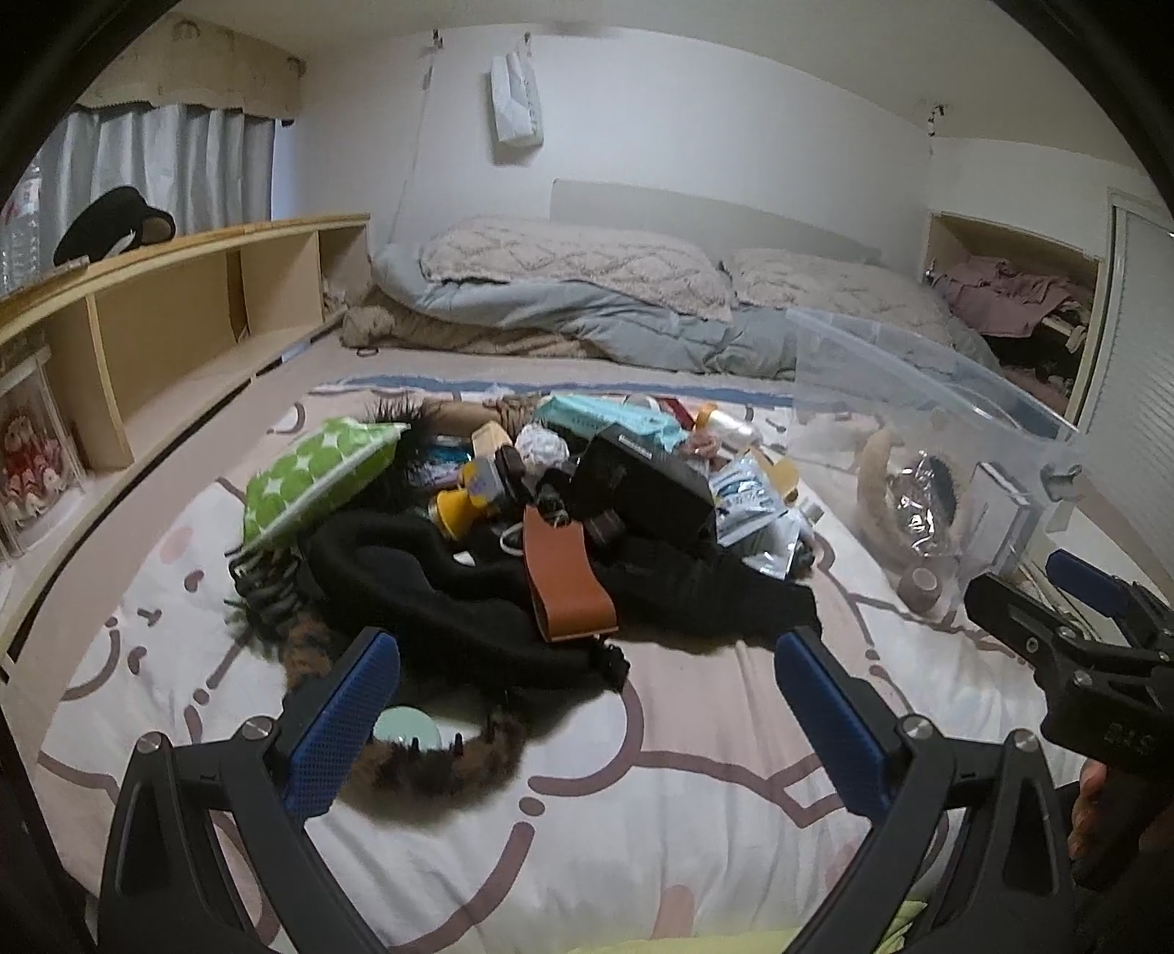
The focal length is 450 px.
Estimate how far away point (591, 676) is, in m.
0.268
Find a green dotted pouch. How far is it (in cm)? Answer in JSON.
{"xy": [316, 470], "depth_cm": 26.4}
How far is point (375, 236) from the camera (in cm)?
110.9
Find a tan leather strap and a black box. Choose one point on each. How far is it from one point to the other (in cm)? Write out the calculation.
Tan leather strap: pixel (565, 579), depth ≈ 27.1 cm
Black box: pixel (646, 483), depth ≈ 30.1 cm
Difference in the image plane ≈ 8.0 cm
Depth difference = 30.1 - 27.1 = 3.0 cm
Straight-line distance = √(difference in the image plane² + depth difference²) = √(8.0² + 3.0²) = 8.5 cm
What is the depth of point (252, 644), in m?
0.247
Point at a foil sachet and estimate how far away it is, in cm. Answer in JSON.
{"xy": [748, 500], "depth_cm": 36.4}
